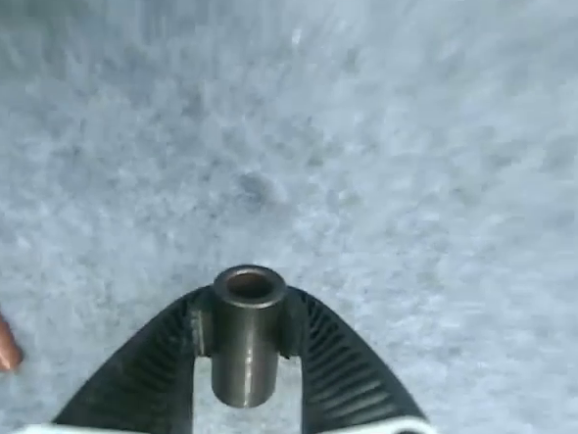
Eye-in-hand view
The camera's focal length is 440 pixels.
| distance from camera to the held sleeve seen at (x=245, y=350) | 0.112 m. |
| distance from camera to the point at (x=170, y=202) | 0.132 m. |
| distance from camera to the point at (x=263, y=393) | 0.120 m. |
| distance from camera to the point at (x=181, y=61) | 0.118 m. |
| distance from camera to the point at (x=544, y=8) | 0.116 m. |
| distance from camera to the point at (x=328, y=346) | 0.100 m. |
